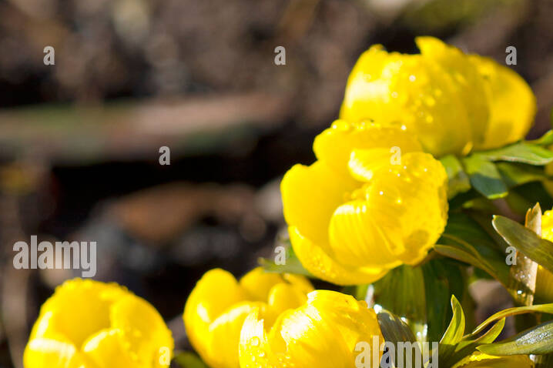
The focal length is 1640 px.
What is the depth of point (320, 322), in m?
0.237
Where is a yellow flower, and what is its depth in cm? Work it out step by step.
Pixel: (440, 96)
Edge pixels: (348, 81), (534, 113)
Size in the image = sqrt((534 - 348)^2 + (113 - 81)^2) = 189 px
Physical size ≈ 3.2 cm
Distance from the camera = focal length * physical size / size in the image = 1640 * 3.2 / 189 = 27.8 cm
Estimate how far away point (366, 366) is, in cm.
24.1
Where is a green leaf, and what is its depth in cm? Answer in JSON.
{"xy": [547, 338], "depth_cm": 24.1}
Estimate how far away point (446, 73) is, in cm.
27.3
